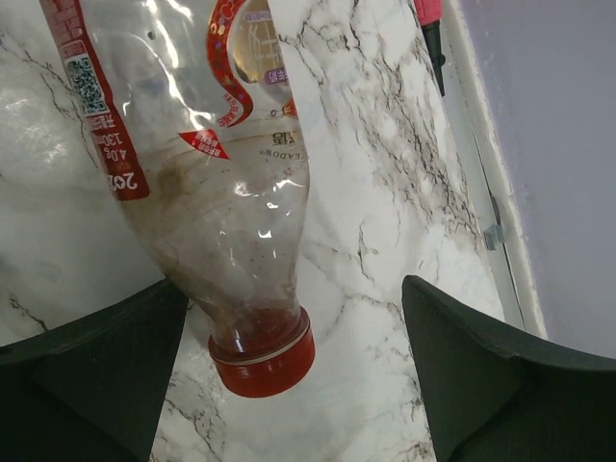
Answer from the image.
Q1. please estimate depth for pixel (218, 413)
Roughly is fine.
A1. Somewhere near 17 cm.

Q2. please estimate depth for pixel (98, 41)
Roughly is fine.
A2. Somewhere near 9 cm.

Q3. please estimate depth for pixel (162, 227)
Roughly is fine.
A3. Somewhere near 11 cm.

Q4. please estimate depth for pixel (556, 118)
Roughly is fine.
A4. Somewhere near 22 cm.

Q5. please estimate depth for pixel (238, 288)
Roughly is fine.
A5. Somewhere near 13 cm.

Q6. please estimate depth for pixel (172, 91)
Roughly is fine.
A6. Somewhere near 10 cm.

